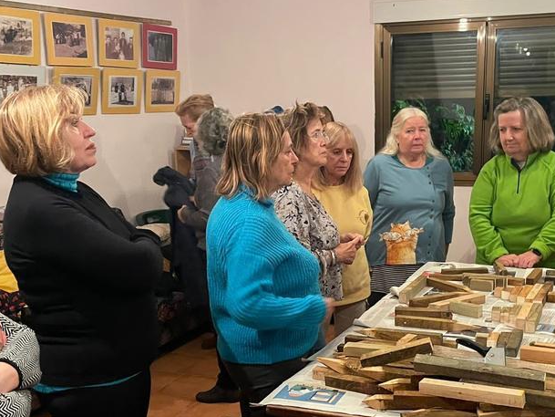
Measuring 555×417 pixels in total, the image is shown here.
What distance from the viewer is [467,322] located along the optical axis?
6.58ft

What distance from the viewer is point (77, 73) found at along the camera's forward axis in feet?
14.3

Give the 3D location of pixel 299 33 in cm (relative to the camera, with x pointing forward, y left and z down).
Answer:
(509, -18, -142)

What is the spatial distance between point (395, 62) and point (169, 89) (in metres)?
1.86

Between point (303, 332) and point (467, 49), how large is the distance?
341 cm

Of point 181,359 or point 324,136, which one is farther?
point 181,359

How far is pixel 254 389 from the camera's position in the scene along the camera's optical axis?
6.42ft

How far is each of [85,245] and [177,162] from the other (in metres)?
3.65

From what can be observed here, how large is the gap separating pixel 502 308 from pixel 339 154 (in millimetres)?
1042

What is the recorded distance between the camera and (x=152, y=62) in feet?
16.6

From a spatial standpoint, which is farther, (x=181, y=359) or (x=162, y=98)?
(x=162, y=98)

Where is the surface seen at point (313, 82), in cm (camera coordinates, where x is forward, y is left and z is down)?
(511, -29, -103)

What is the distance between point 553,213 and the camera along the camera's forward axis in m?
2.87

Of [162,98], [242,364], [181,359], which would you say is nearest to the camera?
[242,364]

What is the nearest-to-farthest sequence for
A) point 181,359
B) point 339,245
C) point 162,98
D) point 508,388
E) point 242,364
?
point 508,388, point 242,364, point 339,245, point 181,359, point 162,98

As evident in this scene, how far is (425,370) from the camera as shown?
4.81 ft

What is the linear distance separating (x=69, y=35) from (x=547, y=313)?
3520mm

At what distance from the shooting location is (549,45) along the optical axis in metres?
4.44

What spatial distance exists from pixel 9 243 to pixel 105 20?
3.19 metres

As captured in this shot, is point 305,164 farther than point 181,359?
No

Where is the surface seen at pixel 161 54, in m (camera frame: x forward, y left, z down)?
(5.14, 0.93, -1.24)

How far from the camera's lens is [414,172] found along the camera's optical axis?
3.17m

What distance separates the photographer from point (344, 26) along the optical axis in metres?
4.93
